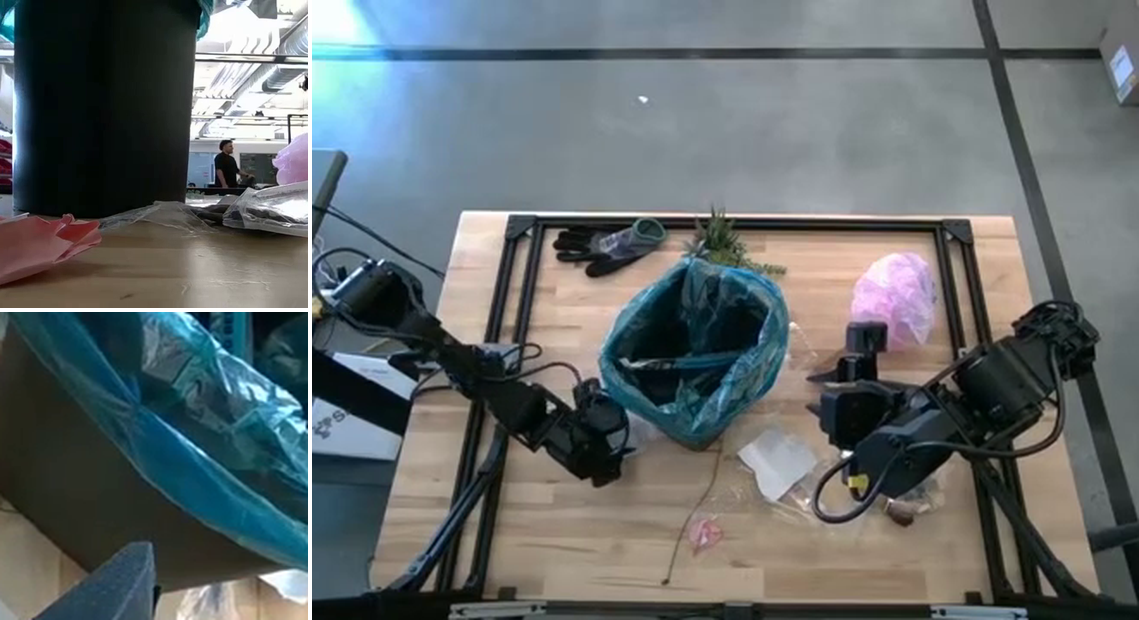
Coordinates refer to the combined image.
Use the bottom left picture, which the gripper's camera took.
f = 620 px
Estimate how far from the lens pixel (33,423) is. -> Around 14in.
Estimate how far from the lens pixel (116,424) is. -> Around 9in.
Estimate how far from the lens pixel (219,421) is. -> Around 9in.
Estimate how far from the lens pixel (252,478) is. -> Around 9in.
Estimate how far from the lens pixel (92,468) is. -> Around 14in.
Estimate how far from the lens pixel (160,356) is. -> Around 9in.
